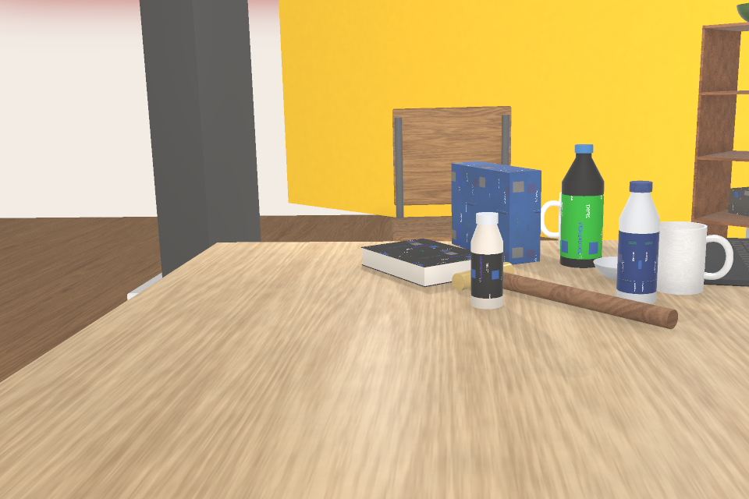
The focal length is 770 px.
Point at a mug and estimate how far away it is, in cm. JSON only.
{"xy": [686, 257], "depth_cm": 109.2}
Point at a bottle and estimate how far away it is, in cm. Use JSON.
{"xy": [638, 245], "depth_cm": 104.4}
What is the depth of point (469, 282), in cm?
115.3
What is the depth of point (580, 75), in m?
4.432
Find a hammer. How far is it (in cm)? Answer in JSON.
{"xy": [579, 298], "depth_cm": 103.8}
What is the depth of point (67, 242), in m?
5.026
